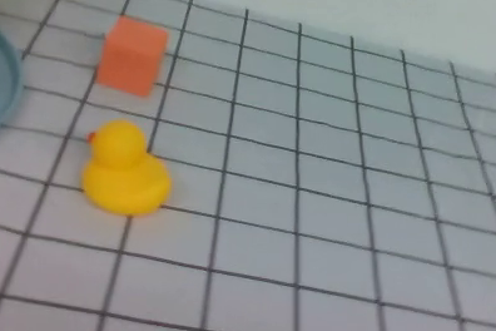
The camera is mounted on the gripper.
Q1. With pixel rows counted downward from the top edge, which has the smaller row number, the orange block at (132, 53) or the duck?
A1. The orange block.

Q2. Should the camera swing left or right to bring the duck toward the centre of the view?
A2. Left.

